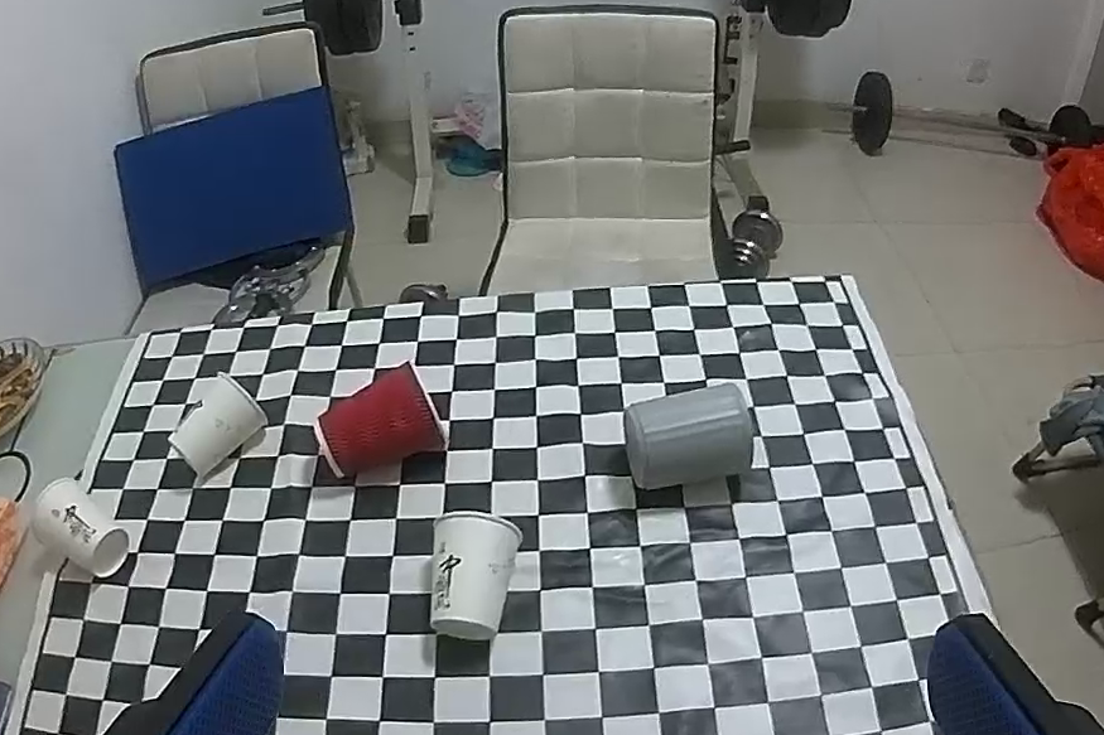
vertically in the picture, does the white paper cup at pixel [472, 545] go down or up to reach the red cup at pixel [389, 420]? up
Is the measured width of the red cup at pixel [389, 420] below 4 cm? no
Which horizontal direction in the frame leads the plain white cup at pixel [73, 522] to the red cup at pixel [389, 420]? right
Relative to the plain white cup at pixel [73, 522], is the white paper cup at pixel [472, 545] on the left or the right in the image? right
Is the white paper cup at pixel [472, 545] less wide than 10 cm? yes
